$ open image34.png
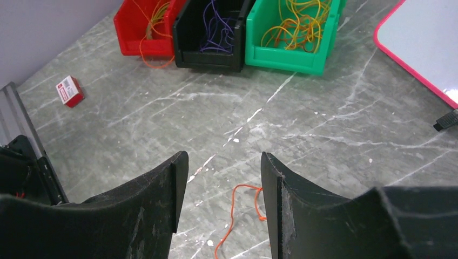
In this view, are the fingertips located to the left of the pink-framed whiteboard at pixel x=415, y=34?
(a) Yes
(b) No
(a)
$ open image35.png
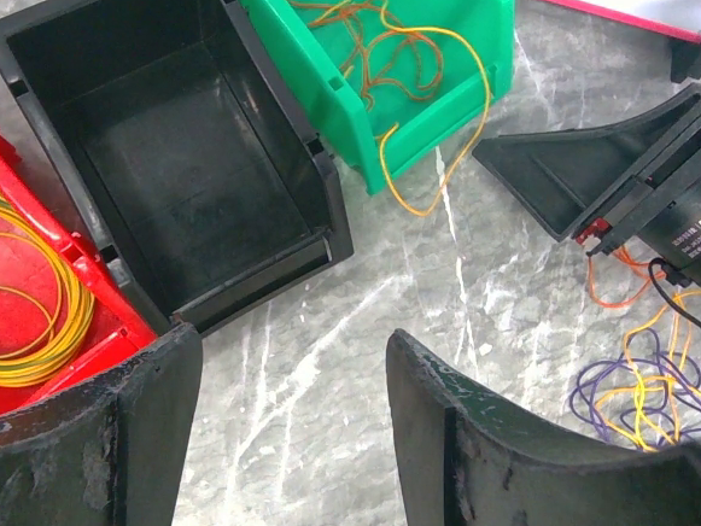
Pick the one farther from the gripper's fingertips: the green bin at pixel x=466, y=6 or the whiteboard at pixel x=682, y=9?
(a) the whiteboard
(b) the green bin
(a)
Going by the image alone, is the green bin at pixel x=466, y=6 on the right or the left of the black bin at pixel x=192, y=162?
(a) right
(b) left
(a)
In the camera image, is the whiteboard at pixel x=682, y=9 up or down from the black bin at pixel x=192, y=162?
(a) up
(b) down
(a)
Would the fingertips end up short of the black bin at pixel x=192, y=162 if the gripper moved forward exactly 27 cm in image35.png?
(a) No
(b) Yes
(a)
